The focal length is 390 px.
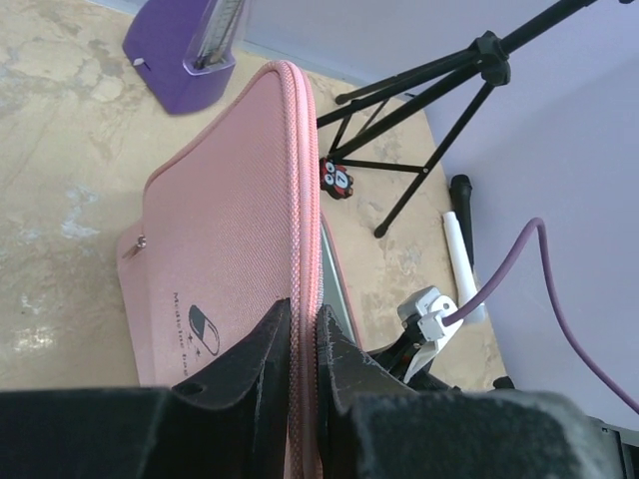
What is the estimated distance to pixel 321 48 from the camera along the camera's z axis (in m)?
0.70

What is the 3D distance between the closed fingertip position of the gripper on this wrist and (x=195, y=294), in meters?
0.07

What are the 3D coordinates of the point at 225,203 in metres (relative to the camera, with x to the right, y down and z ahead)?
(-0.047, -0.019, 0.182)

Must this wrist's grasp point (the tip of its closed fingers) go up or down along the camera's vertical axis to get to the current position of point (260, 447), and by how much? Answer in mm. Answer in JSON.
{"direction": "down", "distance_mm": 18}

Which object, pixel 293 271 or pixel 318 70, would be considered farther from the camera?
pixel 318 70

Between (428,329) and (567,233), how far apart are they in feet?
1.94

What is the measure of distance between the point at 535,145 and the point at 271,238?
799mm

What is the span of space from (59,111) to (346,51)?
1.650 feet

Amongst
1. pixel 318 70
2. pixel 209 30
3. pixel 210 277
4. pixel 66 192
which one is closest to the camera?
pixel 210 277

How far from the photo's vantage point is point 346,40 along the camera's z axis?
2.278ft

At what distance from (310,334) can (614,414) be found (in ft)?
2.79

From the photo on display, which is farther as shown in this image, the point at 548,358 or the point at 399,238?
the point at 548,358

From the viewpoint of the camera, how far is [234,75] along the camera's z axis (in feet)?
1.88

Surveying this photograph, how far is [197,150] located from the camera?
0.699 feet

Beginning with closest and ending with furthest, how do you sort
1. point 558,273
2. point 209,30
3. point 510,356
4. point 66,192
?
point 66,192
point 209,30
point 558,273
point 510,356

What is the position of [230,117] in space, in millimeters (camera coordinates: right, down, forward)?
(-48, -63, 195)

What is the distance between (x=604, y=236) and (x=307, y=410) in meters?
0.79

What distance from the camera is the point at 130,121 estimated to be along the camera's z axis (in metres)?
0.45

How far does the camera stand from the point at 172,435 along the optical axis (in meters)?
0.04

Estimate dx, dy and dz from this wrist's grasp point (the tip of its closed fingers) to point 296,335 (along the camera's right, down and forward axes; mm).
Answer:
(-1, 6, -23)

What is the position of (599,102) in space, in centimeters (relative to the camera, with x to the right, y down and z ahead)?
(49.9, -25.6, 70.2)

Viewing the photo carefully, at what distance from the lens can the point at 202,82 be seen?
1.501 feet

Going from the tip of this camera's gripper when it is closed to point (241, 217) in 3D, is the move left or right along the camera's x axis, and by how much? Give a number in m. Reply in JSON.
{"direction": "left", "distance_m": 0.029}

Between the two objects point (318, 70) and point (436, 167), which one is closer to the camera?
point (318, 70)

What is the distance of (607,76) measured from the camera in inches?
27.19

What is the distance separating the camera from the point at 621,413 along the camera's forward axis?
70.7 centimetres

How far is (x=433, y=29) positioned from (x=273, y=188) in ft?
2.34
